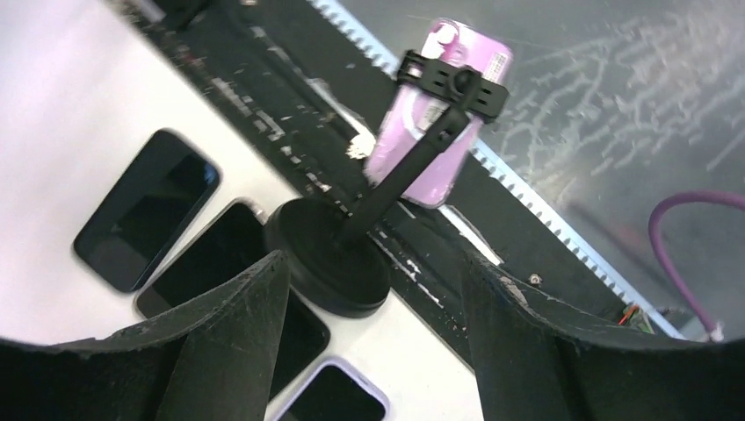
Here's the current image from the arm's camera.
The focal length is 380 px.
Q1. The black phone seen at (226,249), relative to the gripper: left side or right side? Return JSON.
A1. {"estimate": "left"}

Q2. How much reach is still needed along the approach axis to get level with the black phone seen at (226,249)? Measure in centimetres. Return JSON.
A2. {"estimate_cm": 11.0}

